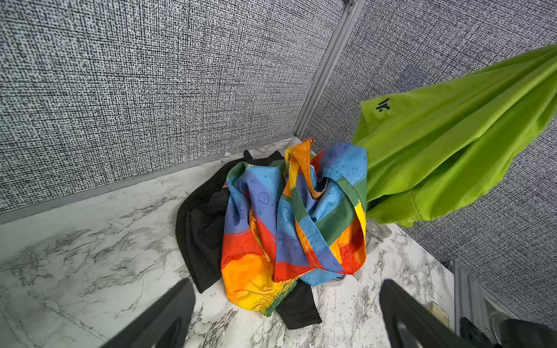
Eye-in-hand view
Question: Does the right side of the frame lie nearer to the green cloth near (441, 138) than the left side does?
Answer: yes

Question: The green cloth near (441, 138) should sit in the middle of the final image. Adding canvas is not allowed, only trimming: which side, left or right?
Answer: left

